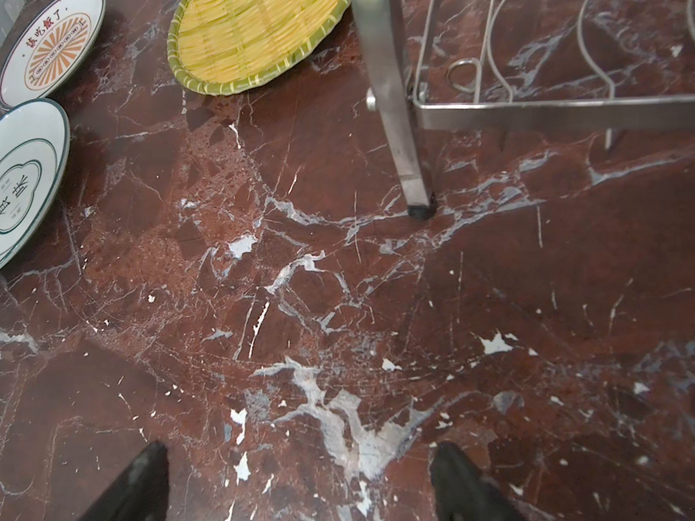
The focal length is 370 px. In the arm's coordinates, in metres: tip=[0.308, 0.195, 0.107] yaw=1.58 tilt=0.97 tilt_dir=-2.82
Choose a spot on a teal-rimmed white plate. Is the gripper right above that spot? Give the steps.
Teal-rimmed white plate: at (1, 192)
Spot straight below the gripper: (375, 445)
Error right in the image: about -0.375 m
Error up in the image: about 0.226 m
Image right, in the arm's axes = (cos(yaw), sin(yaw)) = (cos(1.58), sin(1.58)) = (-0.009, 1.000)
Image up, in the arm's axes = (-sin(yaw), cos(yaw)) = (-1.000, -0.009)
Move = error right * image right + error up * image up = -0.375 * (-0.009, 1.000) + 0.226 * (-1.000, -0.009) = (-0.223, -0.377) m
New position = tip + move = (0.308, 0.195) + (-0.223, -0.377) = (0.085, -0.182) m
Distance to move = sqrt((-0.223)^2 + (-0.377)^2) = 0.438 m
Lined up (within 0.02 m)? 0.438 >= 0.02, so no
